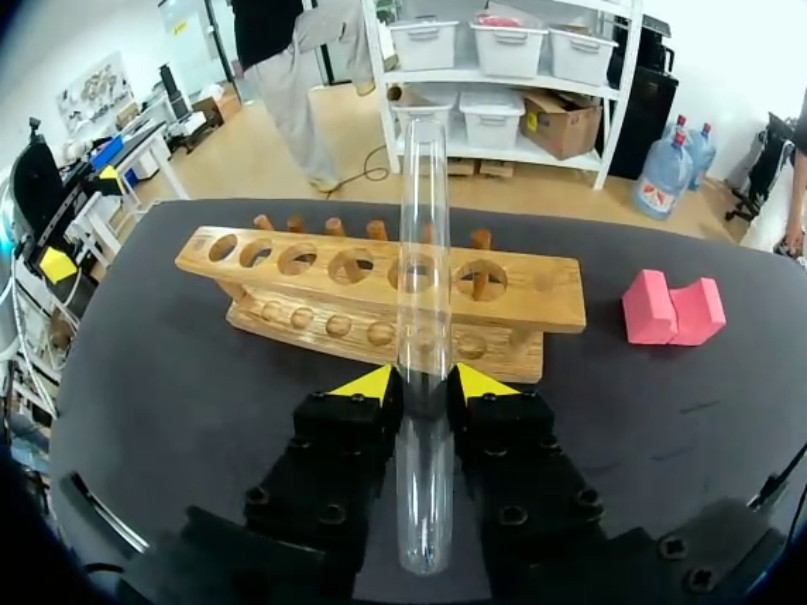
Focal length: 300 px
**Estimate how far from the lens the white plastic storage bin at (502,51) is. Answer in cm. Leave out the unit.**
94.5

